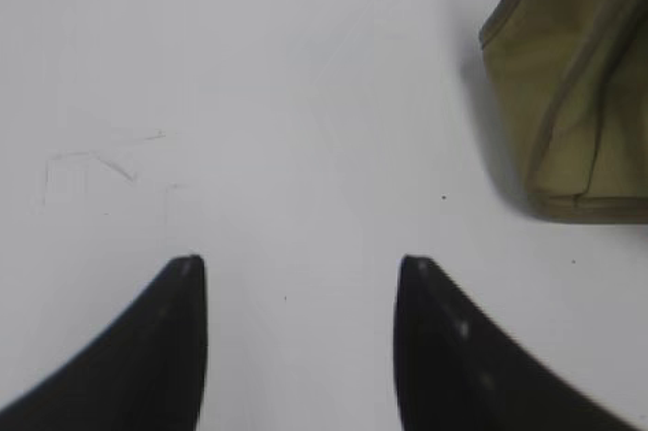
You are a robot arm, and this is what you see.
Where in the image do you see the yellow bag, and how far from the camera (in cm)? (615, 82), 37.3 centimeters
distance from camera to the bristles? I can't find the bristles in this picture.
